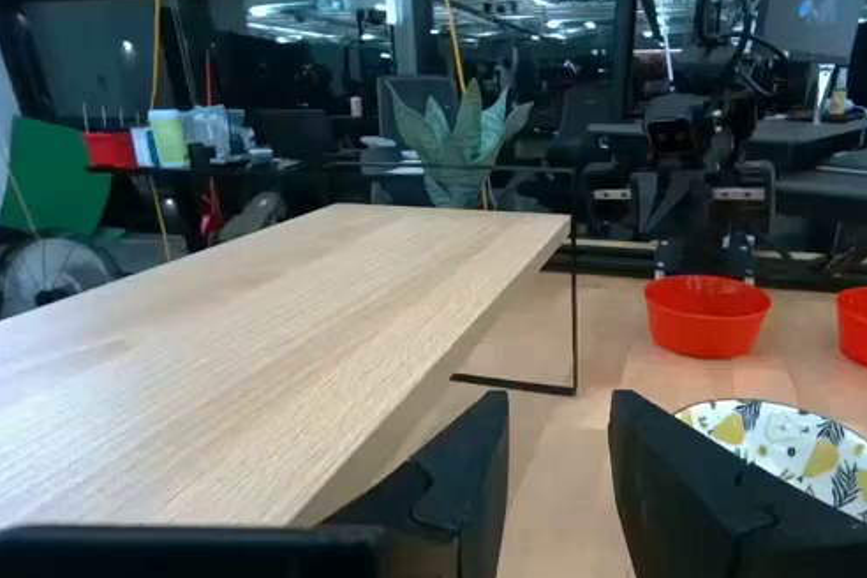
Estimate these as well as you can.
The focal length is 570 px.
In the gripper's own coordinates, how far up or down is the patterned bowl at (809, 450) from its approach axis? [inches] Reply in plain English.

The TCP, moving up or down in gripper coordinates to center on the patterned bowl at (809, 450), needs to go 5.4 in down.

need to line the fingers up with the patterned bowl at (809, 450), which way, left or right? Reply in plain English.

In the photo, the patterned bowl at (809, 450) is found to the right of the gripper.

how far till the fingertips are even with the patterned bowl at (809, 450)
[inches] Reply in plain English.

In the pointing direction, the distance still to close between the jaws and the patterned bowl at (809, 450) is 7.8 in.

